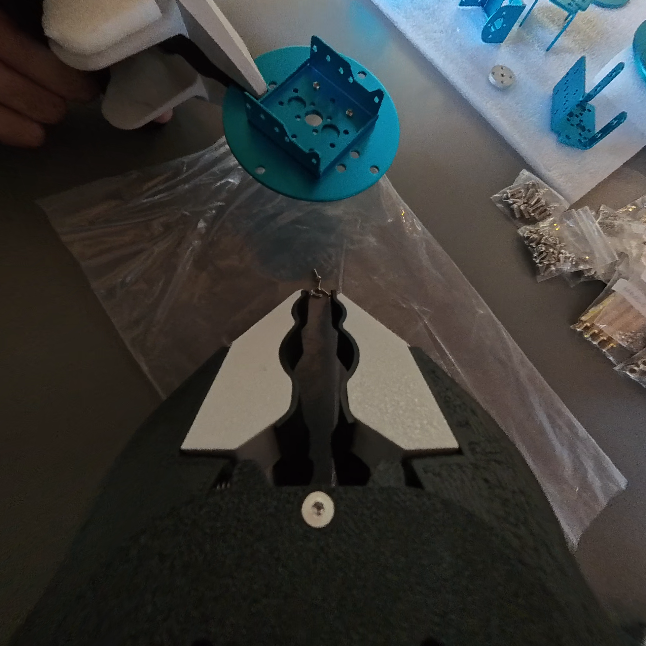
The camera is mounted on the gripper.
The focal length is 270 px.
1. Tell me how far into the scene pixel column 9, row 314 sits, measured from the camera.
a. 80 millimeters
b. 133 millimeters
b
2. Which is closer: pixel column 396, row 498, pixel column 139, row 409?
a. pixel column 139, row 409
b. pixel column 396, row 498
b
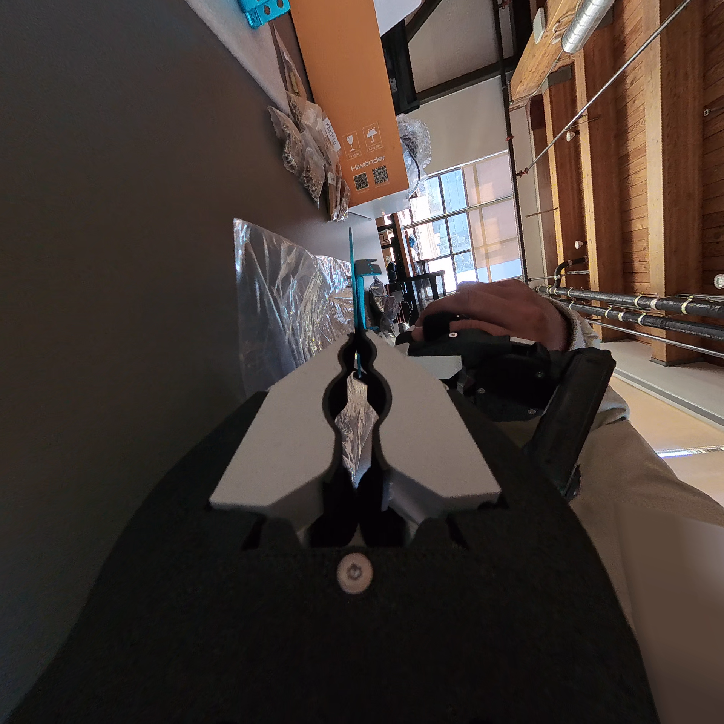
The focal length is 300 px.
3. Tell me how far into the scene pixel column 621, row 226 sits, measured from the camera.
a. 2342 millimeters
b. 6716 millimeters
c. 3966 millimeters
c
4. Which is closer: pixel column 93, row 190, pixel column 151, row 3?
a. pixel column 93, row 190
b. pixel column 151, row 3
a
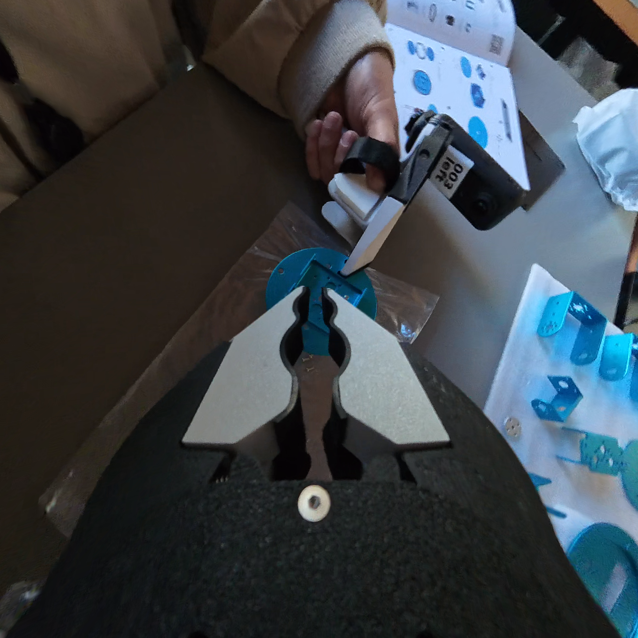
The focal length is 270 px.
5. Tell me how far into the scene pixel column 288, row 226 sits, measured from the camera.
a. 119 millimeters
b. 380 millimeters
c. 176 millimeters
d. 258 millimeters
d
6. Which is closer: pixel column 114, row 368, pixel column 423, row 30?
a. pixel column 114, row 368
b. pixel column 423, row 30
a
